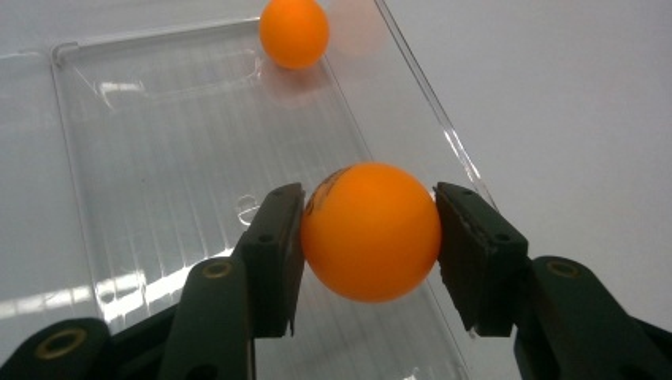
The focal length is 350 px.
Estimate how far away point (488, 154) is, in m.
0.225
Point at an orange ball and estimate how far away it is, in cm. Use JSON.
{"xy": [370, 231], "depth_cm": 8.2}
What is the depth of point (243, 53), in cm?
21.4
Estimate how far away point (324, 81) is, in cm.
21.9
